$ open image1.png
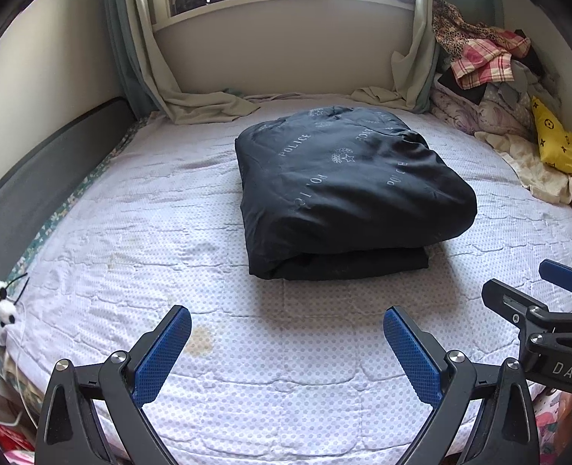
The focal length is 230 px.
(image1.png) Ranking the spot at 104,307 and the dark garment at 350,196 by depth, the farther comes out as the spot at 104,307.
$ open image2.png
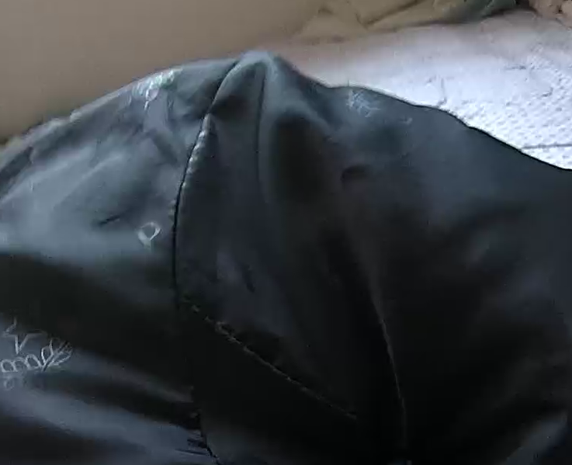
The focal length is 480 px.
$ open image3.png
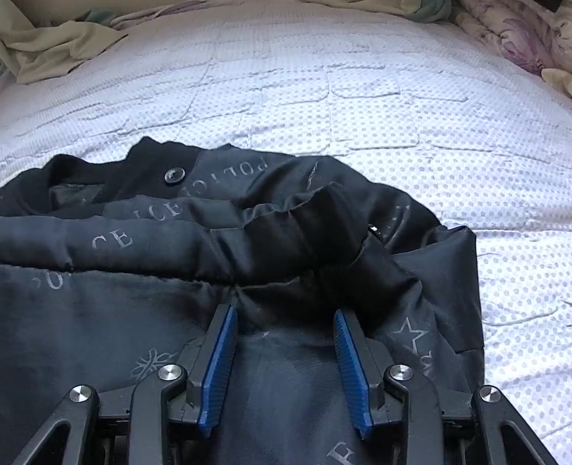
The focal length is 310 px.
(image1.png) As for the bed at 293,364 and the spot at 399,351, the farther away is the bed at 293,364.
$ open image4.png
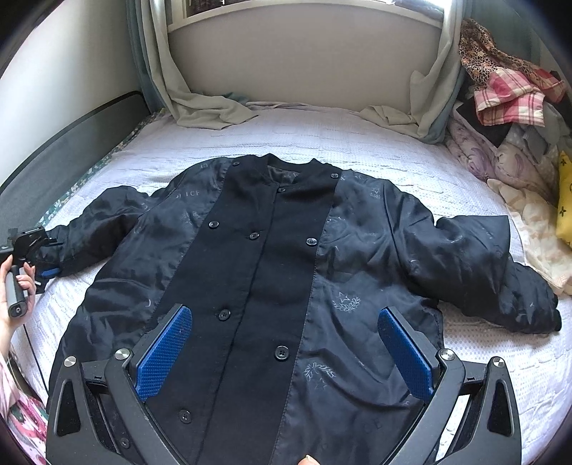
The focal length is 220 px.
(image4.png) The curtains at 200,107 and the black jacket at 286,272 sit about 85.5 centimetres from each other.
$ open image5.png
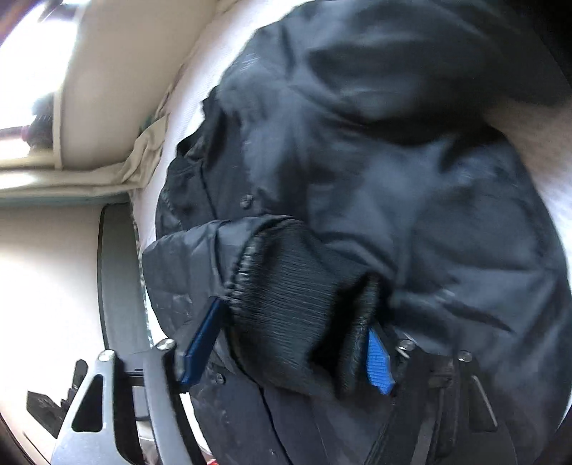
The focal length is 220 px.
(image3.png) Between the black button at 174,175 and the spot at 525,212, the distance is 26.1 centimetres.
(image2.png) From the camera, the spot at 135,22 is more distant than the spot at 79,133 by 68.1 centimetres.
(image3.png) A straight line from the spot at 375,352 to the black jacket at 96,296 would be 11.6 centimetres long.
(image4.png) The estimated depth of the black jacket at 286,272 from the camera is 27.4 centimetres.
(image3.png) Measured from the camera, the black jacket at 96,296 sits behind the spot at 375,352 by 2.6 centimetres.
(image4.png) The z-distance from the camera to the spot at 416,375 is 6.4 centimetres.
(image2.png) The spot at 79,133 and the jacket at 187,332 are 10.2 centimetres apart.
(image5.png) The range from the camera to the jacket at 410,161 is 7.6 centimetres.
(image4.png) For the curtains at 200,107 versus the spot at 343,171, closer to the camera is the spot at 343,171.
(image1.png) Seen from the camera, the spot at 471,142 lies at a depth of 55.0 centimetres.
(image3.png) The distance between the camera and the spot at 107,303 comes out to 11.6 centimetres.
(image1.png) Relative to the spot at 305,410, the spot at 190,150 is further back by 46.5 centimetres.
